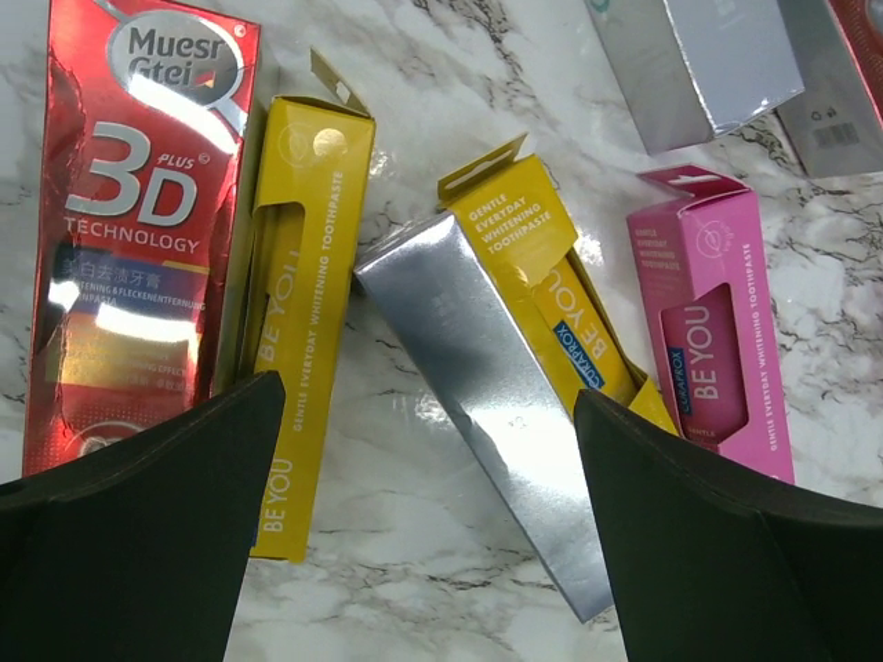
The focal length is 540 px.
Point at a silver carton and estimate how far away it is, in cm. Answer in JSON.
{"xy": [436, 297], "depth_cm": 17.9}
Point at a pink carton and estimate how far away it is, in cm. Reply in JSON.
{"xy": [697, 244], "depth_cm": 19.8}
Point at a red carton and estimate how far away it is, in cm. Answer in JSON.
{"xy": [157, 97], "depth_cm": 15.7}
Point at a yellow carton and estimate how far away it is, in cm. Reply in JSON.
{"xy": [320, 144], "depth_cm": 16.8}
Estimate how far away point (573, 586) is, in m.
0.212
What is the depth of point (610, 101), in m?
0.219
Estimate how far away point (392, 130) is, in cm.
20.8
